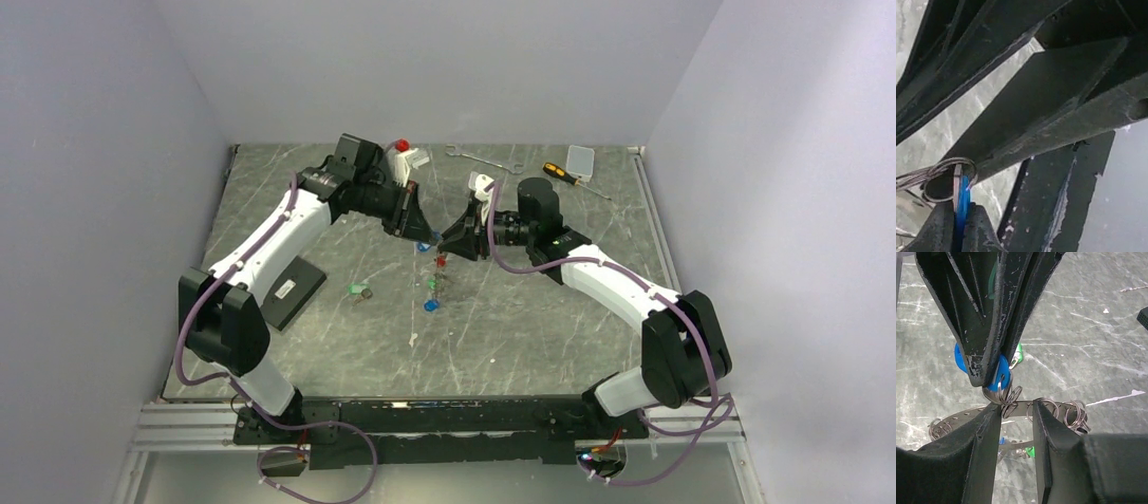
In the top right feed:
<question>Find the depth of the surface at (x=1040, y=150). Measure in inches. No need to be exact.</question>
<answer>6 in</answer>
<question>I'm trying to figure out if the surface at (x=1005, y=71) or the surface at (x=1107, y=182) is closer to the camera. Which?</question>
<answer>The surface at (x=1005, y=71)</answer>
<question>Does the surface at (x=1112, y=81) appear closer to the camera than the surface at (x=923, y=42) in this picture? True or false?</question>
<answer>True</answer>
<question>How far from the camera would you say the surface at (x=950, y=234) is (inches)? No need to be exact.</question>
<answer>4 in</answer>
<question>Determine the distance from the surface at (x=950, y=234) to the surface at (x=1107, y=182). Measure in inches. No need to be exact.</question>
<answer>20 in</answer>
<question>What is the direct line distance between the surface at (x=954, y=78) and the surface at (x=1112, y=81) (inches)? No need to be exact.</question>
<answer>2 in</answer>
<question>I'd like the distance from the camera to the surface at (x=954, y=78). Measure in inches. No need to be exact.</question>
<answer>5 in</answer>
